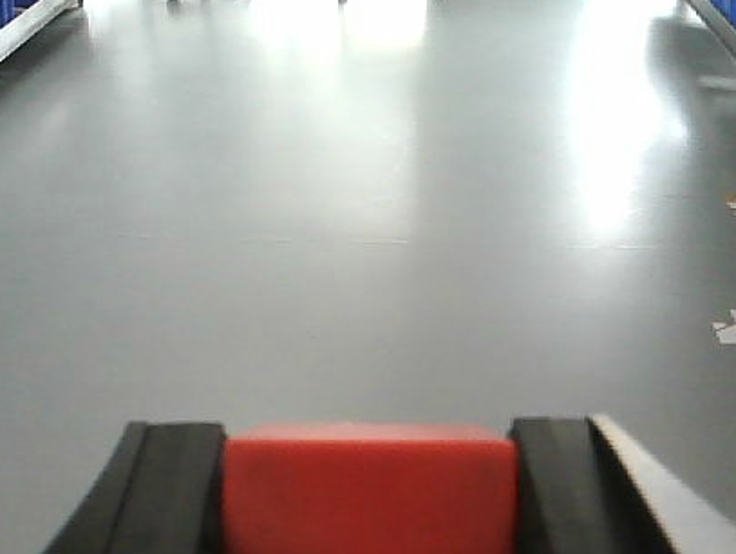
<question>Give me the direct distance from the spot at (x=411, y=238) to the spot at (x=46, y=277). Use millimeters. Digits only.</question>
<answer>845</answer>
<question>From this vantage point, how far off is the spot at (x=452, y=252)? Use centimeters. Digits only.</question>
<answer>206.5</answer>
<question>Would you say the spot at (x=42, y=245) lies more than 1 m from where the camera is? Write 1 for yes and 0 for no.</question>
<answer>1</answer>
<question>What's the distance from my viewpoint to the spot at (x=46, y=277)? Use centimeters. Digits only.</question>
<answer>203.3</answer>
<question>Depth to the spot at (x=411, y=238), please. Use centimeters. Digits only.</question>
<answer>213.7</answer>
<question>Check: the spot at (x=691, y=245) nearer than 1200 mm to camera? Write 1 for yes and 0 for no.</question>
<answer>0</answer>
